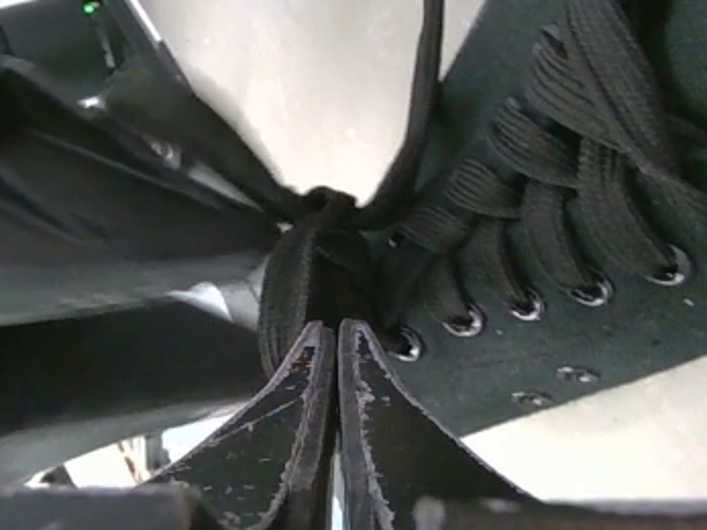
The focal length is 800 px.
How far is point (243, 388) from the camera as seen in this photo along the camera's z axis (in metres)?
0.17

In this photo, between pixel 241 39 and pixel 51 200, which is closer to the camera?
pixel 51 200

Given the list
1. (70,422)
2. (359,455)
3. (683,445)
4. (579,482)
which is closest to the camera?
(359,455)

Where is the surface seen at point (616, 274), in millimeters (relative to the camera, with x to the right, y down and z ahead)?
(43, 1, 131)

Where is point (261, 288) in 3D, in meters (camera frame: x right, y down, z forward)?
(-0.018, 0.004, 0.158)

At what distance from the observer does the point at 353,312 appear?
0.528 feet

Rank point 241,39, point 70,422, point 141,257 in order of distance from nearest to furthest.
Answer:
point 141,257 < point 70,422 < point 241,39

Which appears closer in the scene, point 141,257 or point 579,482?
point 141,257

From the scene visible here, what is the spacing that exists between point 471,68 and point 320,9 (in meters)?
0.12

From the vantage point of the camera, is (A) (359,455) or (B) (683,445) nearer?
(A) (359,455)

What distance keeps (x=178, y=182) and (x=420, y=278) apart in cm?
5.3

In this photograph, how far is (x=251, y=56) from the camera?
1.095ft

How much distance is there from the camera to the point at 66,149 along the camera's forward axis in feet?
0.56

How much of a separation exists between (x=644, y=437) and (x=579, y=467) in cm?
3.7

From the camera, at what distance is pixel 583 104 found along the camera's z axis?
11.9cm

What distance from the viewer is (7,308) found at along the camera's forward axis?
146 mm

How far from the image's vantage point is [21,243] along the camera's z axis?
0.491 ft

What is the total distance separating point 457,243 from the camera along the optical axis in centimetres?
15.0

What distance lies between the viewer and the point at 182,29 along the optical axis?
0.39 meters

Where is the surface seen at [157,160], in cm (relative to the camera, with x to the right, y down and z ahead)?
(-4.1, -2.2, 16.6)

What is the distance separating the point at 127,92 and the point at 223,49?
19.9 cm

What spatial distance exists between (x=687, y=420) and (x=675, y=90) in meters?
0.12

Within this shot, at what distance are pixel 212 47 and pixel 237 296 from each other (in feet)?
0.73
